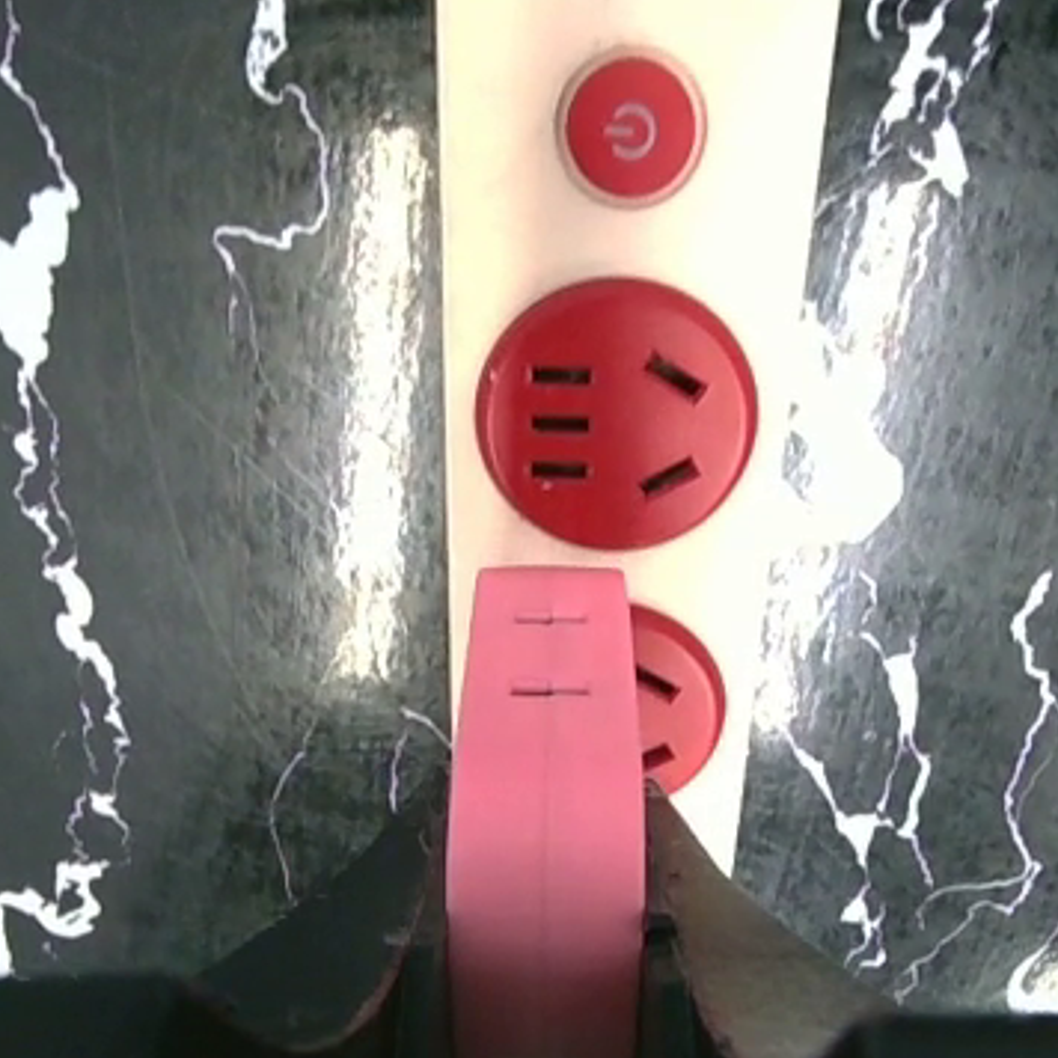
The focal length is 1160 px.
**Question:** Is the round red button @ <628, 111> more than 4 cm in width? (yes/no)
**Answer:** No.

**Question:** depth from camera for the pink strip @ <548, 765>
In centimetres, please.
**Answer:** 11

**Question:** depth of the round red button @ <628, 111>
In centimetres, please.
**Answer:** 13

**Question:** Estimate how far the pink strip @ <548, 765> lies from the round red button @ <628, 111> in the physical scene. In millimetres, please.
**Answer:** 78

